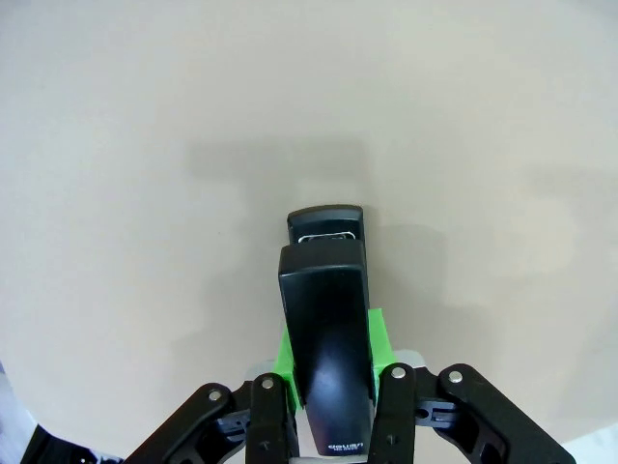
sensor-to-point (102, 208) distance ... 6.2 inches
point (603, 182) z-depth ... 5.9 inches
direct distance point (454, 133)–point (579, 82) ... 3.5 inches
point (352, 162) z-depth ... 6.0 inches
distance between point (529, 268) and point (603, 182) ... 2.8 inches
